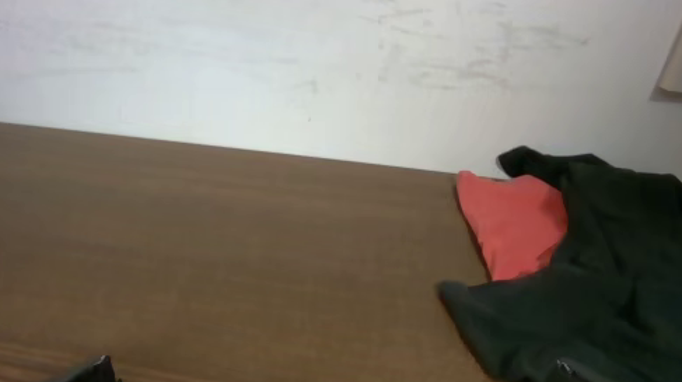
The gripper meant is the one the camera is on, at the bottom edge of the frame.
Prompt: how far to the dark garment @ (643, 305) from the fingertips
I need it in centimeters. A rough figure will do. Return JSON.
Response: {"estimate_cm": 31}

